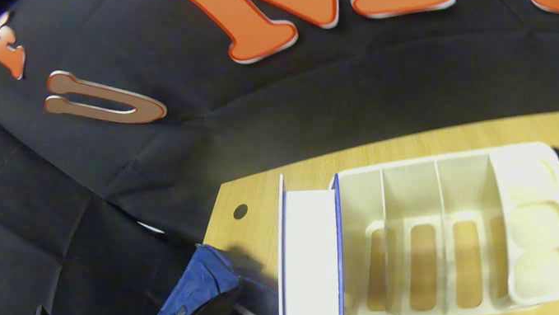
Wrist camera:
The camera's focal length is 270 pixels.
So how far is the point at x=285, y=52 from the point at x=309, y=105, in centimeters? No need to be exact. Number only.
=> 16
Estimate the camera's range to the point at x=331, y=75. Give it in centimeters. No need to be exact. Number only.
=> 45
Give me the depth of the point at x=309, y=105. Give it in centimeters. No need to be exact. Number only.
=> 54
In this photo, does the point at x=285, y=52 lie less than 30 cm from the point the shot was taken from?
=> nope
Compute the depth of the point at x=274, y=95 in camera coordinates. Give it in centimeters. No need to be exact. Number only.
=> 51
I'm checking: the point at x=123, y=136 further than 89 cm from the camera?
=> nope
